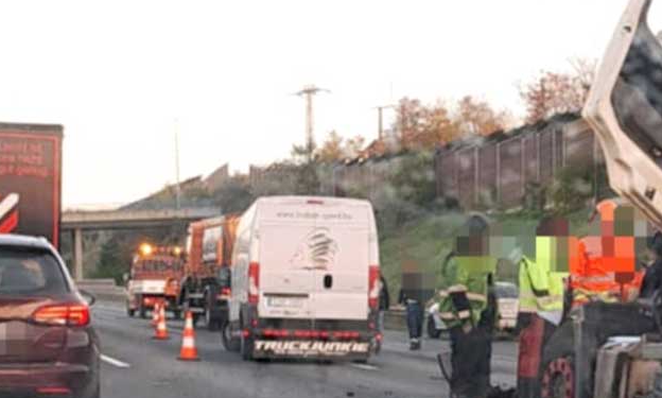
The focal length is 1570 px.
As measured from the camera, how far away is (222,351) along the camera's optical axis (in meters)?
24.7

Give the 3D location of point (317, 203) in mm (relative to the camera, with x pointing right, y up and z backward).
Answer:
(-186, -59, -21989)

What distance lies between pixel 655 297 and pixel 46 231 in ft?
45.0

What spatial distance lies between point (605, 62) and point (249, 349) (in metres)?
13.9

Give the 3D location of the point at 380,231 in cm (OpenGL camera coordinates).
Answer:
(95, -63, -3030)

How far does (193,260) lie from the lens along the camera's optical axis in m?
39.2

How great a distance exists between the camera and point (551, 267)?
38.7 feet

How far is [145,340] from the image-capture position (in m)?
28.6

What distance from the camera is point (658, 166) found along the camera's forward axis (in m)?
8.51

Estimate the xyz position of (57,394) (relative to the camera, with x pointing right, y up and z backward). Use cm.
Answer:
(-197, -141, -1130)

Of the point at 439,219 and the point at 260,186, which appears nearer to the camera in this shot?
the point at 439,219

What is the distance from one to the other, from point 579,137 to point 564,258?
10265mm

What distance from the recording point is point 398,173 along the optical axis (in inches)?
1458

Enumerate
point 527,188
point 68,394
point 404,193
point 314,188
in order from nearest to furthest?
point 68,394
point 527,188
point 404,193
point 314,188

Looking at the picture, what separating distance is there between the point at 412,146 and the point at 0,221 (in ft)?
105

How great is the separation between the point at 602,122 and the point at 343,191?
37.3 meters

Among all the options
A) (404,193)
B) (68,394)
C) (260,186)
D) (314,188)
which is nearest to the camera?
(68,394)

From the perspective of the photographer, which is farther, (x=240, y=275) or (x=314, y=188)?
(x=314, y=188)

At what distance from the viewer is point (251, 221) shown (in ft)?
73.9

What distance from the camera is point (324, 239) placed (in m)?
21.9

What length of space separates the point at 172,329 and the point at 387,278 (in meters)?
7.99

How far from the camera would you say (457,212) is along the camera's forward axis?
21619 millimetres
